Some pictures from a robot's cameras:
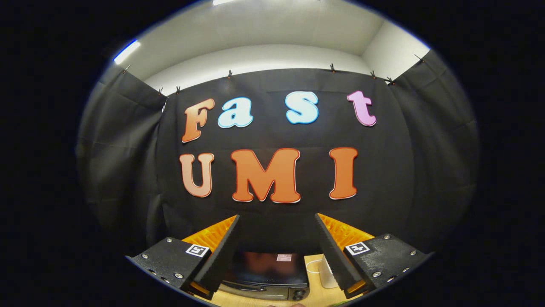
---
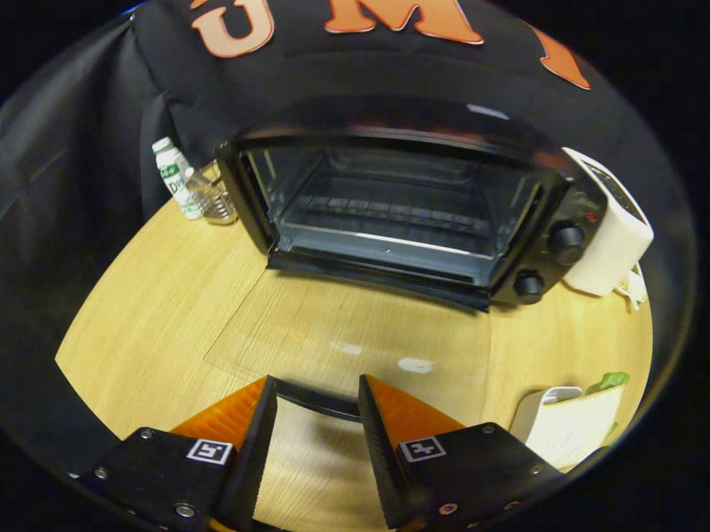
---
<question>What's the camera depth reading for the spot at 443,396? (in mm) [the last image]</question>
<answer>219 mm</answer>
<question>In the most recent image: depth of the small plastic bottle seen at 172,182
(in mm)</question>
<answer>349 mm</answer>
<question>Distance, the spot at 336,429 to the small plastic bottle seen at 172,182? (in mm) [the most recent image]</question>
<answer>489 mm</answer>
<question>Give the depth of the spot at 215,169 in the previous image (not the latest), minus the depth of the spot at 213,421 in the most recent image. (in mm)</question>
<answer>625 mm</answer>
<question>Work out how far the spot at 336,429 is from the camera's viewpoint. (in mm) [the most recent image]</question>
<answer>206 mm</answer>
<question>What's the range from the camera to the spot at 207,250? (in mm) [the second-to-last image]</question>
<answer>65 mm</answer>
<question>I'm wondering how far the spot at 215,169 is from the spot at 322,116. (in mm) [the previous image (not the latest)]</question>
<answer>647 mm</answer>
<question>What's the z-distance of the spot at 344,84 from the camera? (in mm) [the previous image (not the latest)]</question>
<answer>661 mm</answer>
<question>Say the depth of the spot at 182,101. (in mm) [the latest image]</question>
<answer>569 mm</answer>
